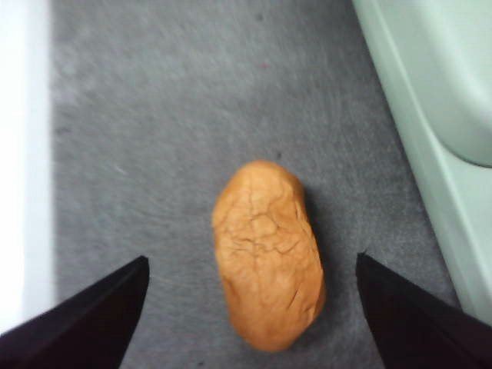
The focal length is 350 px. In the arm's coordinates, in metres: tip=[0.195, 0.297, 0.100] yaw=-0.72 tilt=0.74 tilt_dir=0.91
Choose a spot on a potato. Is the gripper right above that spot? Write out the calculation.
Potato: pixel (267, 255)
Spot straight below the gripper: (256, 276)
Gap right in the image ≈ 0.004 m
Gap up in the image ≈ 0.009 m
Image right, in the arm's axes = (cos(yaw), sin(yaw)) = (cos(-0.72), sin(-0.72)) = (0.752, -0.659)
Image up, in the arm's axes = (-sin(yaw), cos(yaw)) = (0.659, 0.752)
Move = gap right × image right + gap up × image up = 0.004 × (0.752, -0.659) + 0.009 × (0.659, 0.752) = (0.009, 0.004) m
Target = tip + move = (0.195, 0.297) + (0.009, 0.004) = (0.204, 0.301) m
Length of the move = √(0.009² + 0.004²) = 0.010 m
Lined up (within 0.02 m)? 0.010 < 0.02, so yes
